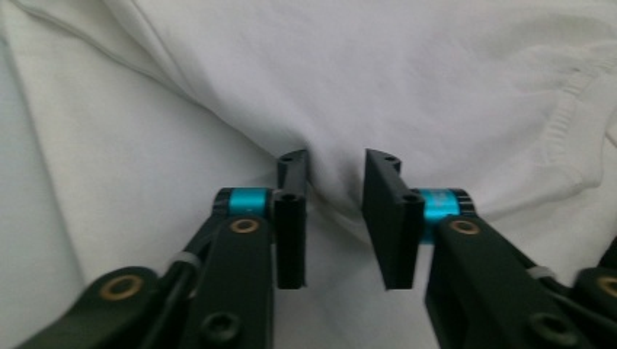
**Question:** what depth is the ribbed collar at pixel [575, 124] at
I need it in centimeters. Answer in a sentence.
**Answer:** From the lens, the ribbed collar at pixel [575, 124] is about 17.7 cm away.

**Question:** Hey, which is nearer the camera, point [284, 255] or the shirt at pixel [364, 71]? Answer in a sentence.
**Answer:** Between point [284, 255] and the shirt at pixel [364, 71], the one closer to the camera is point [284, 255].

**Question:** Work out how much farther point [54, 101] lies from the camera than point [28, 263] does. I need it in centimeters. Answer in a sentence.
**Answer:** Along the viewing axis, point [54, 101] lies beyond point [28, 263] by 2.2 cm.

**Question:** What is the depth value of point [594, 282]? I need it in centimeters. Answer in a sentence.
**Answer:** From the viewpoint of this photo, point [594, 282] is 6.0 cm away.

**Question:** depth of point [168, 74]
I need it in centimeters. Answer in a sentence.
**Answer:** The estimated depth of point [168, 74] from the camera is 11.5 cm.

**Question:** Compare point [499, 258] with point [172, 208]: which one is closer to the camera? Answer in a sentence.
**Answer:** Weighing point [499, 258] against point [172, 208] for camera distance, the nearer is point [499, 258].

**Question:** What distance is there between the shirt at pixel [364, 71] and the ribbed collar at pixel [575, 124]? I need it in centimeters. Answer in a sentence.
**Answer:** The shirt at pixel [364, 71] and the ribbed collar at pixel [575, 124] are 12.7 cm apart.

